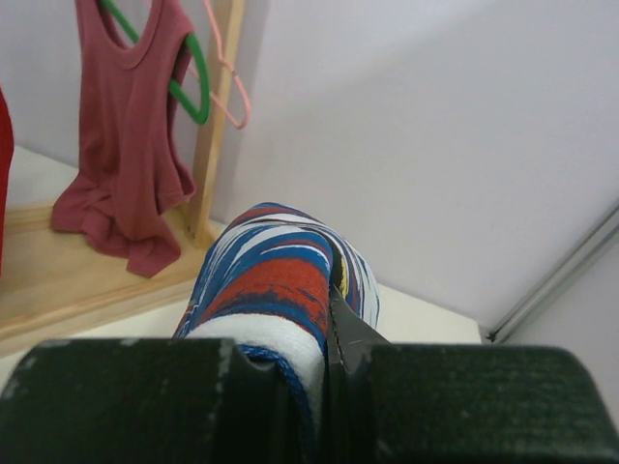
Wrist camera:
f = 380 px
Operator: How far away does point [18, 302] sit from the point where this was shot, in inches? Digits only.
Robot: 19.1
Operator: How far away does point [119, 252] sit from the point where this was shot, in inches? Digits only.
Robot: 23.8
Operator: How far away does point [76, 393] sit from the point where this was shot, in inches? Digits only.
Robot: 1.3
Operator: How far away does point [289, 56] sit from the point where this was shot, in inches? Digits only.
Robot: 23.8
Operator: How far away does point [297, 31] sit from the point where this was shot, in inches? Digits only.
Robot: 22.8
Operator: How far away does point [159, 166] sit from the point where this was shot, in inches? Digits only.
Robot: 19.1
